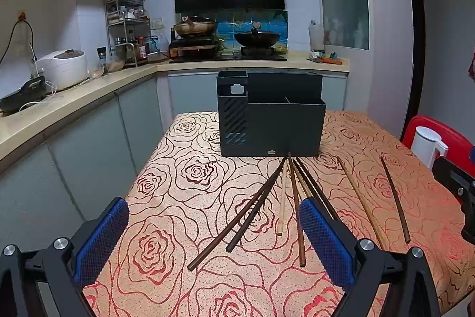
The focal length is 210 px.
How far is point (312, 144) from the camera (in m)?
0.40
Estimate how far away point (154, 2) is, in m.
1.51
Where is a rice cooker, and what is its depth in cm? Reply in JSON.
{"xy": [64, 68], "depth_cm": 82.7}
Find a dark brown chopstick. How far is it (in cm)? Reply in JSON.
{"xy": [236, 219], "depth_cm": 27.7}
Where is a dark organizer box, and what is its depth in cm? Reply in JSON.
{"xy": [269, 113], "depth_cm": 38.2}
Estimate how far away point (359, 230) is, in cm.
22.5
